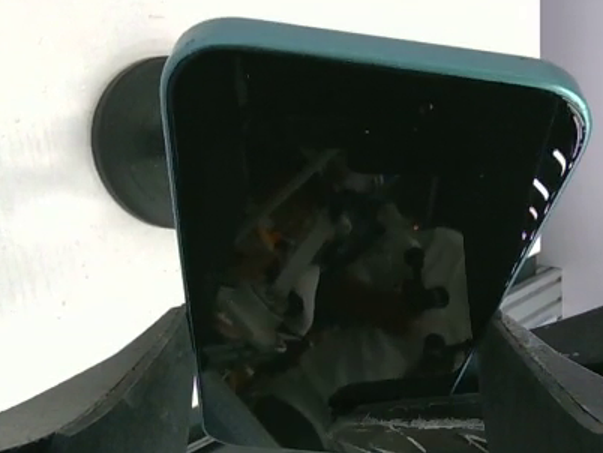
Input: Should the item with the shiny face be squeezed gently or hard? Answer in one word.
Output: Gently
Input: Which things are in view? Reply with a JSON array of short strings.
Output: ["phone-like object with teal edge", "round black object", "white surface", "dark gripper fingers"]
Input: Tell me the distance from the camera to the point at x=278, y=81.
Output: 3.6 in.
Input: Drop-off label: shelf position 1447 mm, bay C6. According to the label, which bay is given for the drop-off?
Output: Bay C6
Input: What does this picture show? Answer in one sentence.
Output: A flat, phone-like object with a glossy black face and a teal edge is held up close to the camera between dark gripper fingers, with a white surface and a round black object behind it.
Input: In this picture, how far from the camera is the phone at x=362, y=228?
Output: 4.4 in.
